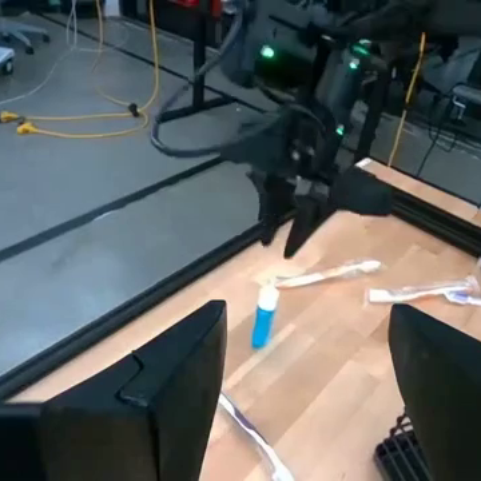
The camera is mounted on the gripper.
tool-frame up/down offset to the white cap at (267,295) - down 0.18 meters
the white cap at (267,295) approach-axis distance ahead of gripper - 0.38 meters
